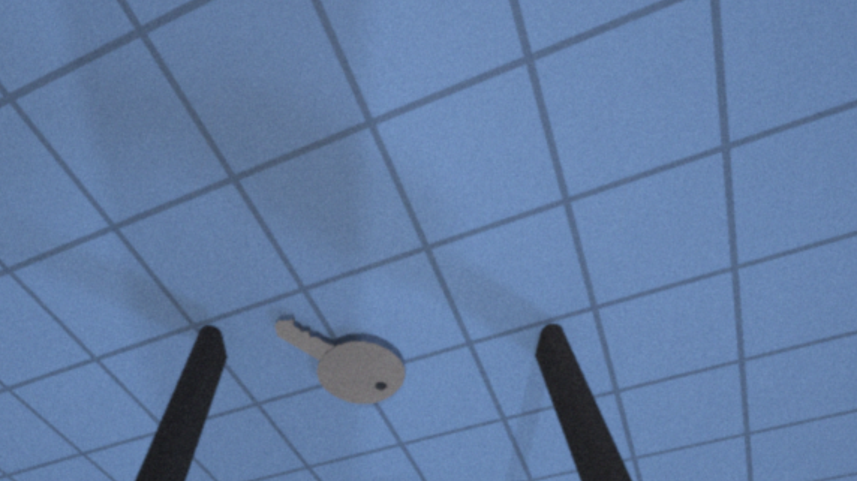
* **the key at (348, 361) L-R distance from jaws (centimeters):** left 1
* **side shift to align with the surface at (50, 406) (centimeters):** left 12
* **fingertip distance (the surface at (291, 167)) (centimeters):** 6
